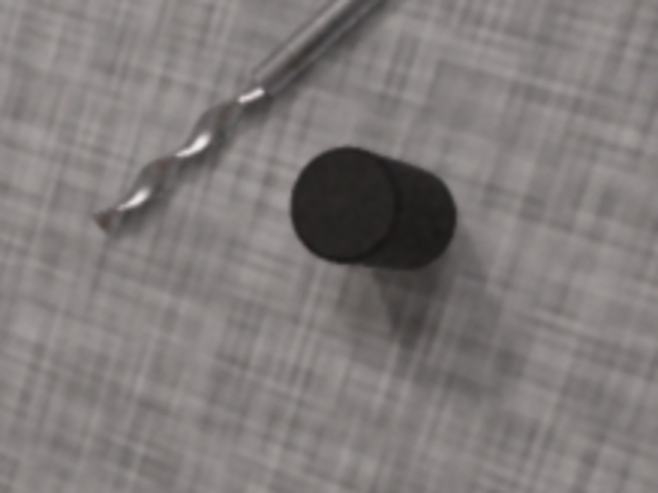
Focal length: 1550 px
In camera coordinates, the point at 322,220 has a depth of 10 inches.
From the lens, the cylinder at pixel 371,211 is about 10 inches away.
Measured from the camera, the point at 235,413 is 12 inches away.
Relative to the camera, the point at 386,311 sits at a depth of 12 inches.
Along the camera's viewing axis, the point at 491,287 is 12 inches out.
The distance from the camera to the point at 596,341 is 11 inches.
